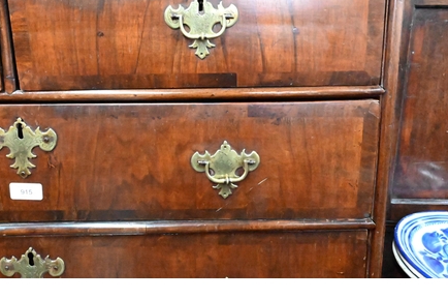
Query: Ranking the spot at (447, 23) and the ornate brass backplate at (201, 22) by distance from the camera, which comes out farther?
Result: the spot at (447, 23)
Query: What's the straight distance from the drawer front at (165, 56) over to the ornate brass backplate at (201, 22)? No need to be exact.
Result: approx. 6 cm
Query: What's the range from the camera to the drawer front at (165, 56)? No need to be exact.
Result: approx. 58 cm
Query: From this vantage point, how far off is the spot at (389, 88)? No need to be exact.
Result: approx. 58 cm
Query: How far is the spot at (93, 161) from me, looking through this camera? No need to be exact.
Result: approx. 60 cm
